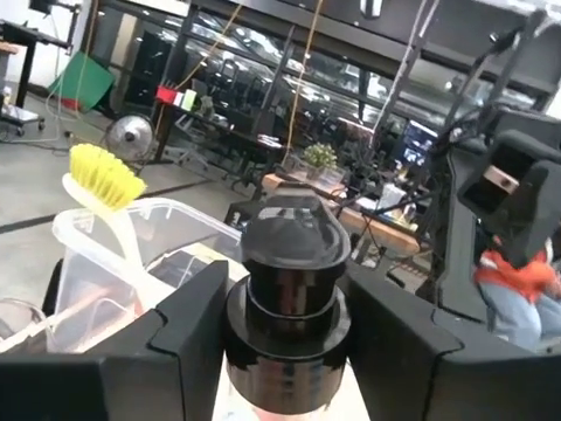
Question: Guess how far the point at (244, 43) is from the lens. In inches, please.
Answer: 161.1 inches

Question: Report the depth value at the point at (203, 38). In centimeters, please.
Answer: 416.8 centimeters

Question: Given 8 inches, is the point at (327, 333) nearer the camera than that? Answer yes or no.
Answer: yes

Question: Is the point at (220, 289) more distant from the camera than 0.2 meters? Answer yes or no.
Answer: no

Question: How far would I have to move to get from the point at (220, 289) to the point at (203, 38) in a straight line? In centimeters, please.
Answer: 459.8 centimeters

